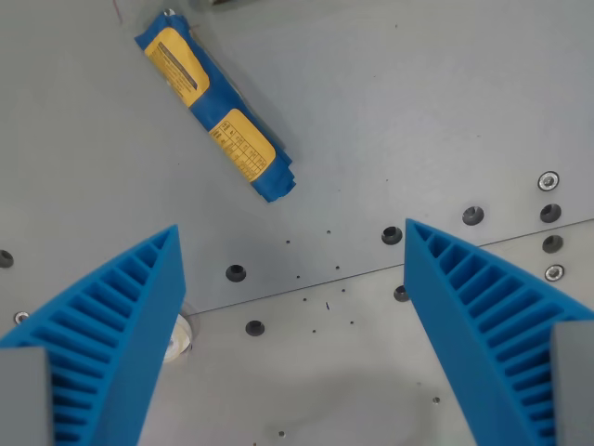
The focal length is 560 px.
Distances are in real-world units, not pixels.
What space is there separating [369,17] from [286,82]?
7.6 cm

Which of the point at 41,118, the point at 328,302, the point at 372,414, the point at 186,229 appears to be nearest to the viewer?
the point at 41,118

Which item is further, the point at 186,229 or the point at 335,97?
the point at 186,229

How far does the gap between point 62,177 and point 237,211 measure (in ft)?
0.461

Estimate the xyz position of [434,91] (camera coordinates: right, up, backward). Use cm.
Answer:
(10.4, 10.6, -43.3)

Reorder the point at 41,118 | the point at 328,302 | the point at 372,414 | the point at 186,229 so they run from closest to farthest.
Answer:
the point at 41,118 < the point at 186,229 < the point at 328,302 < the point at 372,414

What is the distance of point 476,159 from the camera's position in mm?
457

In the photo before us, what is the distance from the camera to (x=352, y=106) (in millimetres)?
435

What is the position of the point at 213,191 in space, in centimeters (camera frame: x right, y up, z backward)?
(-7.0, 3.1, -46.1)

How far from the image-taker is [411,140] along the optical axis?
44.9 centimetres

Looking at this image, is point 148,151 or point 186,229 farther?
point 186,229

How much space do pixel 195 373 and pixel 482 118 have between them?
347 millimetres

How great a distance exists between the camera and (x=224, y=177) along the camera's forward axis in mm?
456

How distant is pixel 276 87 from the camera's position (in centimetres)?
42.7

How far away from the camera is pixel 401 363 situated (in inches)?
21.42

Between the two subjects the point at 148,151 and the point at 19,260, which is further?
the point at 19,260

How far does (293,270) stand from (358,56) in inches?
7.45

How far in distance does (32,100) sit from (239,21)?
167 mm

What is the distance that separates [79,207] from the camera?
46.2 cm

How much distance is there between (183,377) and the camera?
543mm

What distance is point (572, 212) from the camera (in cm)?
48.1

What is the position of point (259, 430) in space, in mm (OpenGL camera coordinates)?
(-40, -206, -575)

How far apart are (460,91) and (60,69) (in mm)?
300
